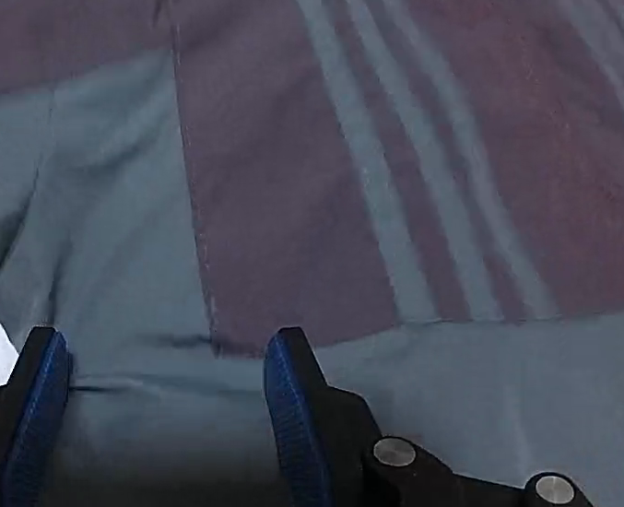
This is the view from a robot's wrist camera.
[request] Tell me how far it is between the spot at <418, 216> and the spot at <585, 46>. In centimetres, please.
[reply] 12.5 cm.
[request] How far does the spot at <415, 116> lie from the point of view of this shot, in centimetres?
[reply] 16.3 cm.
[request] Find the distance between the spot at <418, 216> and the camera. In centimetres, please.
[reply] 15.0 cm.
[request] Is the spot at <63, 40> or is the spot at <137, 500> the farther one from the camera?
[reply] The spot at <63, 40>.
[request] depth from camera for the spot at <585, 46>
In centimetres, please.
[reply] 20.4 cm.
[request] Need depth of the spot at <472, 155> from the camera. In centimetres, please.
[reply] 16.2 cm.
